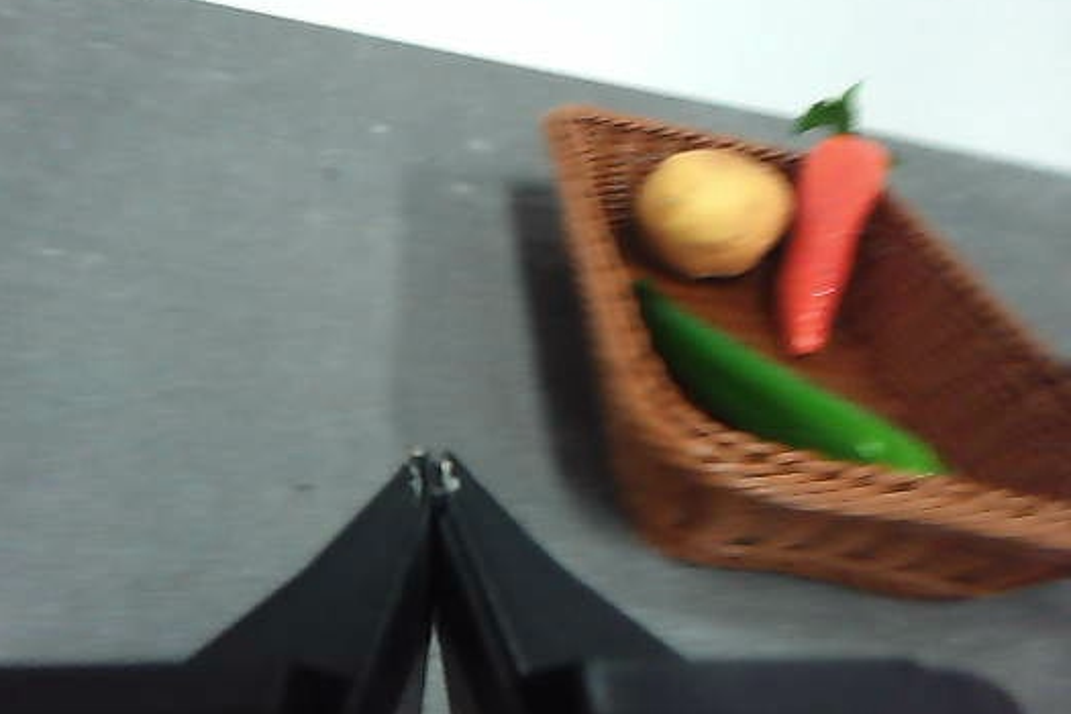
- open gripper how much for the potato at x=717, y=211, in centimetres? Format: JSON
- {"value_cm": 7.1}
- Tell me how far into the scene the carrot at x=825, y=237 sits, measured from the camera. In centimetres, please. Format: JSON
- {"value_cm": 45.3}
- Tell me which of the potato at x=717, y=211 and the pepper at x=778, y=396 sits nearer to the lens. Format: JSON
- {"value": "pepper"}
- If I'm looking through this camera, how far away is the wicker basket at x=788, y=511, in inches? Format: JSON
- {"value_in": 10.8}
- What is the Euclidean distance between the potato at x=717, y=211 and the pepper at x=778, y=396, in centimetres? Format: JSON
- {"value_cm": 11.8}
